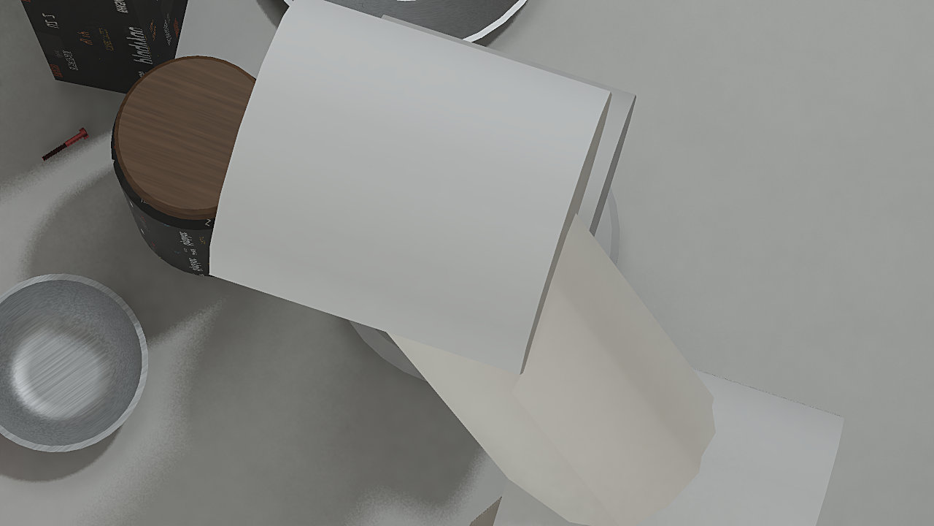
1. What's the length of the vector from the bolt seen at (68, 143) to the bowl seen at (67, 362)? Report lengths in centimetres. Leave out the unit.
11
2. Not the pixel distance, the real one: how far is point (761, 413) from the jar seen at (179, 153)? Report lengths in centimetres. Leave out the unit.
36
3. depth of point (182, 188)
Report lengths in centimetres. Leave out the unit.
160
